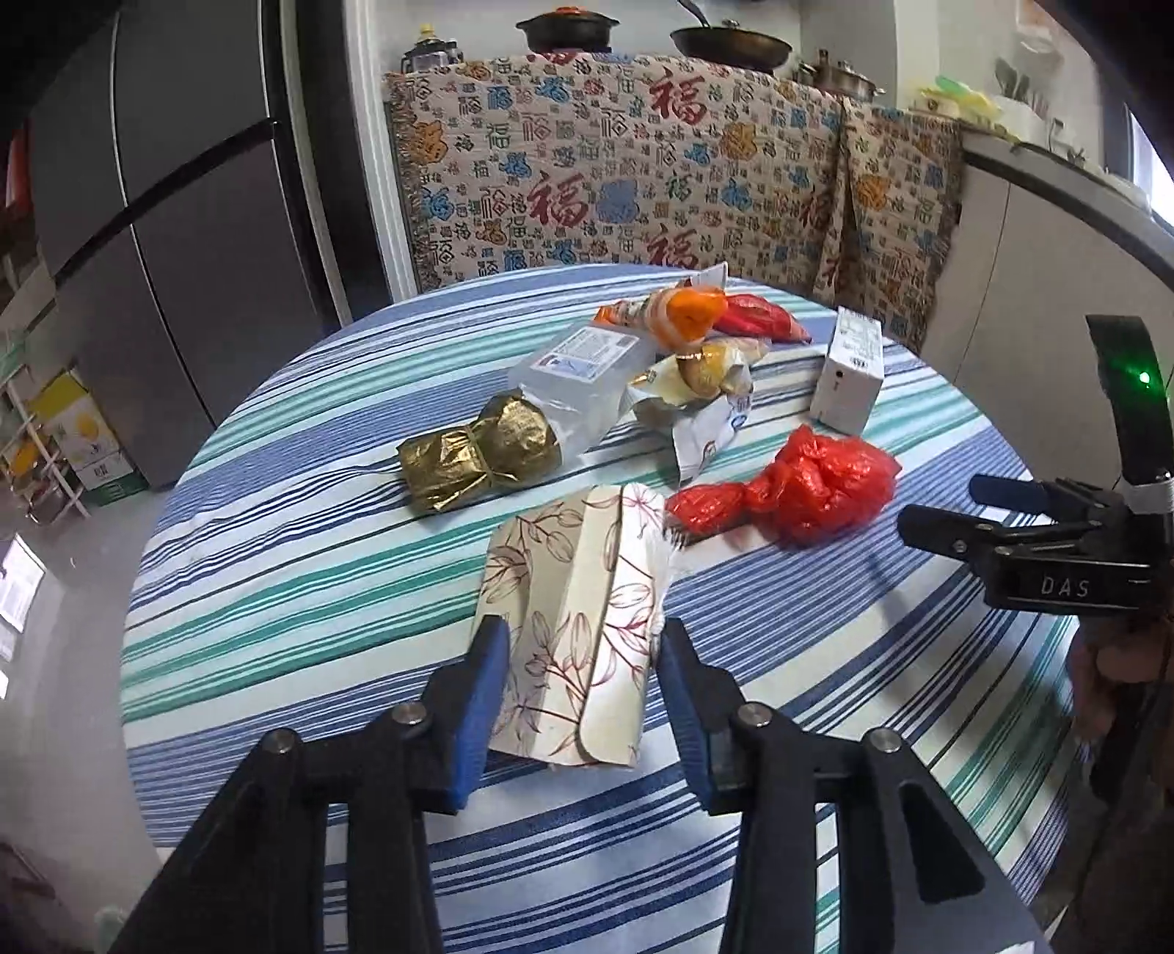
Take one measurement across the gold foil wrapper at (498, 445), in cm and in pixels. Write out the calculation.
True size: about 7.6 cm
Opposite edges: (410, 490), (547, 421)
Size in pixels = sqrt((547 - 410)^2 + (490 - 421)^2) = 153 px
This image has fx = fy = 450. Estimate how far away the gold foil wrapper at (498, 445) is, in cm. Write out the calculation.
Distance from the camera = focal length * true size / size in pixels = 450 * 7.6 / 153 = 22.4 cm
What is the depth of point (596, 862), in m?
0.113
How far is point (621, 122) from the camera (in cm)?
63.2
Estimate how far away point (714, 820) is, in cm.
12.0
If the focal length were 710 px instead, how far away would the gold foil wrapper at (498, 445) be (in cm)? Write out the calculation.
Distance from the camera = focal length * true size / size in pixels = 710 * 7.6 / 153 = 35.3 cm
